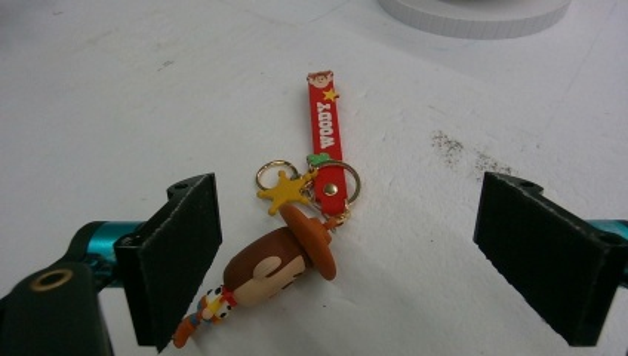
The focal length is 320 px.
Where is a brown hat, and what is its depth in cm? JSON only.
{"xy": [308, 229], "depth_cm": 12.4}
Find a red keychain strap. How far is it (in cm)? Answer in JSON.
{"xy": [331, 183], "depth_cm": 16.8}
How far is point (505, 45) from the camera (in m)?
0.25
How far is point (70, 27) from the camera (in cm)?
31.3
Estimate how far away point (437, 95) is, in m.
0.22
